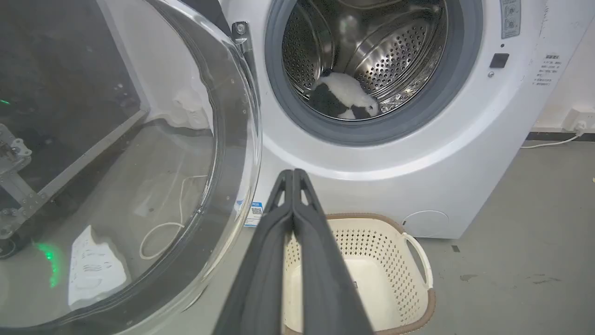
I'd like the distance from the camera to the point at (265,89). Report lengths in centimetres.
Answer:
42.0 cm.
Estimate the camera's range to the point at (272,66). Report lengths in centimetres.
Answer:
39.2 cm.
Would you say the point at (479,65) is behind the point at (269,164), depth-wise, from the camera's view?
Answer:
No.
Under 110 cm from the camera, the point at (404,205)?
Answer:
Yes.
quick q: the point at (483,207) farther from cam than the point at (280,110)?
Answer:
Yes.
